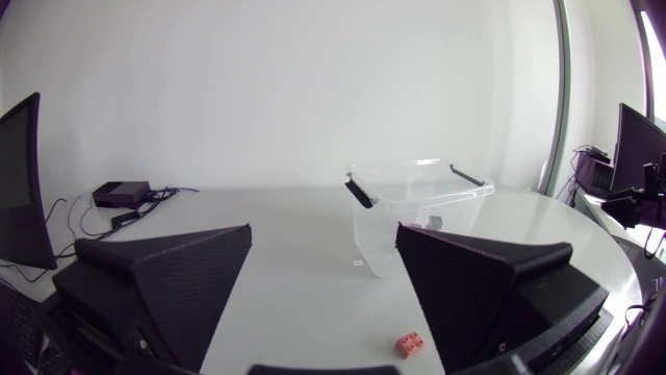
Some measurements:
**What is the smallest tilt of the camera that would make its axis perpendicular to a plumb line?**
24 deg

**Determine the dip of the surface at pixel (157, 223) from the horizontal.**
0 deg

